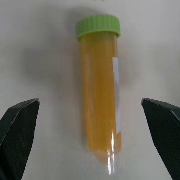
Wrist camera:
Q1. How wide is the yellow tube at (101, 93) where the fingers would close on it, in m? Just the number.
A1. 0.029

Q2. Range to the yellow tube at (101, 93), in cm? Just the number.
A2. 11.3

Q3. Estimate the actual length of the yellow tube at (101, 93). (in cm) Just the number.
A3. 10.9

